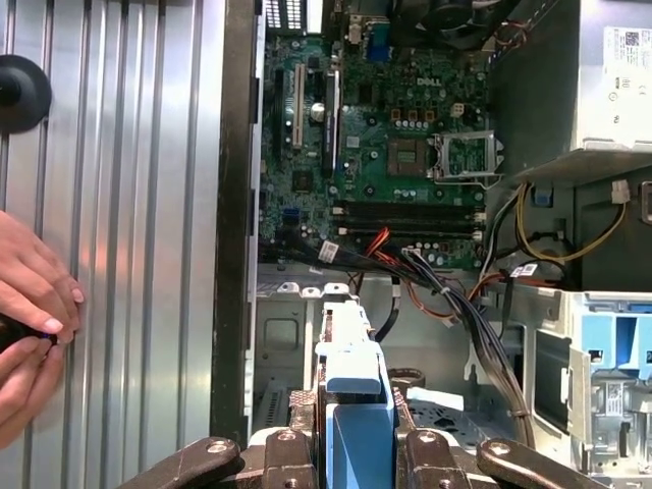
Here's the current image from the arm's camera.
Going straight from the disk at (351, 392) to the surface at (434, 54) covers 41.9 centimeters.
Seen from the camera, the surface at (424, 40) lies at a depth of 37.4 centimeters.
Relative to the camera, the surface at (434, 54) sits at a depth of 43.5 centimeters.
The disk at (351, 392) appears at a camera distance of 12.1 centimeters.
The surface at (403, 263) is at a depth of 38.0 centimeters.
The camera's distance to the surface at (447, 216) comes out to 42.7 centimeters.
